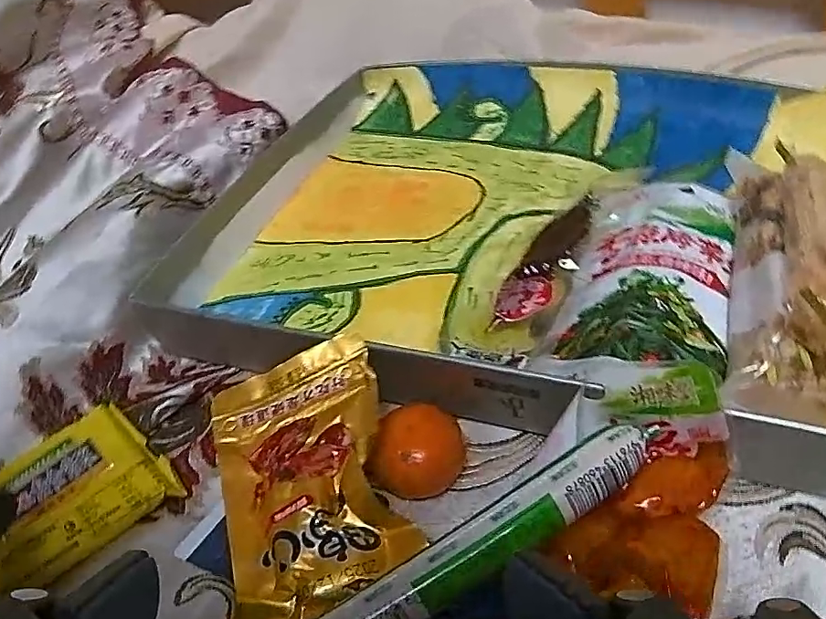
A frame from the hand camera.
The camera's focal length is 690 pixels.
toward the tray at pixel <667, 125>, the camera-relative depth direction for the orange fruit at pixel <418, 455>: farther
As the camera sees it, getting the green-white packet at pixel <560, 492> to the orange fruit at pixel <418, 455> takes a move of 3.3 centimetres to the left, 0.7 centimetres up and 5.0 centimetres forward.
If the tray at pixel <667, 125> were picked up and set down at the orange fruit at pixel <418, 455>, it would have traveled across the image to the left.
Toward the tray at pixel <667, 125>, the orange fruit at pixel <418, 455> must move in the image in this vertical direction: up.
